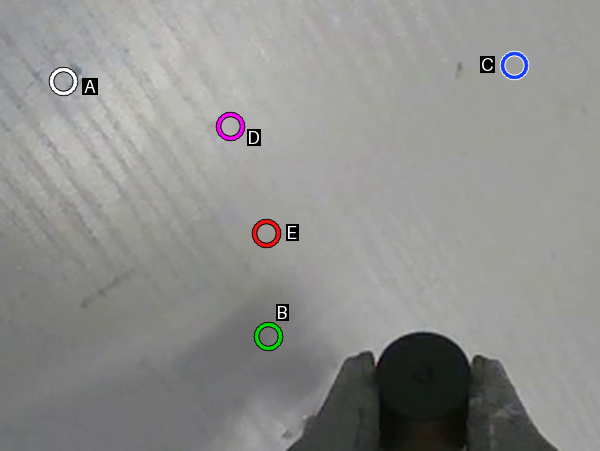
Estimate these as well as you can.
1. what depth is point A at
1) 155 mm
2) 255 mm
1
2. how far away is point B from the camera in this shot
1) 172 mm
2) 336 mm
1
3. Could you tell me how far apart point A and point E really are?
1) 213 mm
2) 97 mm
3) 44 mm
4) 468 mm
3
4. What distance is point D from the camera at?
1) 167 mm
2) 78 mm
1
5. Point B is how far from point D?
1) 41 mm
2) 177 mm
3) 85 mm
1
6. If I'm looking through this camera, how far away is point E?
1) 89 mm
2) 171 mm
2
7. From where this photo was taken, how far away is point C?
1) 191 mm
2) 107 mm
1
